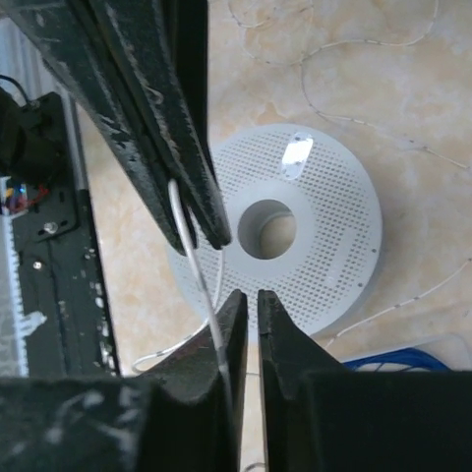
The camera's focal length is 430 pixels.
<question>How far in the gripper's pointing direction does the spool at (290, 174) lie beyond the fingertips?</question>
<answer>0.209 m ahead.</answer>
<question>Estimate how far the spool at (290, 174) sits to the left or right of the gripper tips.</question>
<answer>0.027 m to the right, roughly.</answer>
